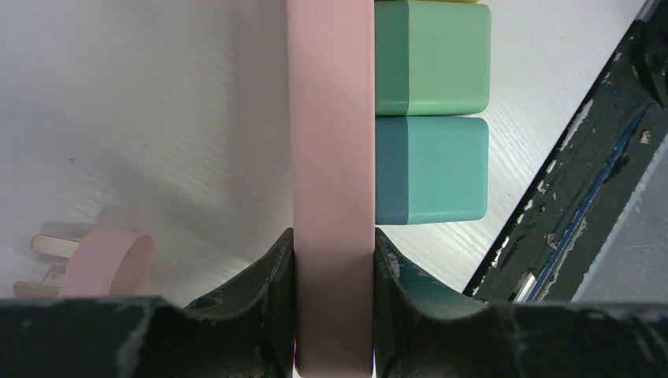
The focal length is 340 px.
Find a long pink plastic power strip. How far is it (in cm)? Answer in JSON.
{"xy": [330, 24], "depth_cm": 10.3}
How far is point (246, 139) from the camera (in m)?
0.152
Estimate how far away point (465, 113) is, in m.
0.131
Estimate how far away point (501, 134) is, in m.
0.221
